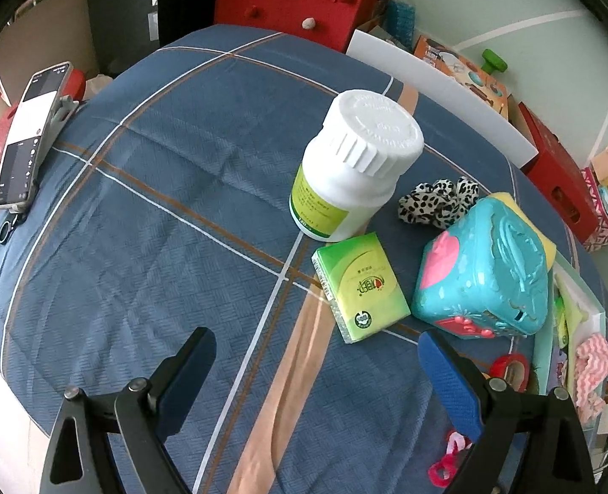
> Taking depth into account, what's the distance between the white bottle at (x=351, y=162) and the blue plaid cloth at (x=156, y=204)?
Approx. 144 millimeters
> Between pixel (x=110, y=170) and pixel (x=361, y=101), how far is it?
Approx. 200 millimeters
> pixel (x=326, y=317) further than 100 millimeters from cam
Yep
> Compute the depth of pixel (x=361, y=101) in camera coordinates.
Approx. 113 millimeters
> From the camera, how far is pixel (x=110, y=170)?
Approx. 169 millimeters
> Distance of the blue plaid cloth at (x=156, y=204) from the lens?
Approx. 171 millimeters
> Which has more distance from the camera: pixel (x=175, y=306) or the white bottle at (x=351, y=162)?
Pixel (x=175, y=306)
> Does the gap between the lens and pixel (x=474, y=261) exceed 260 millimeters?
Nope
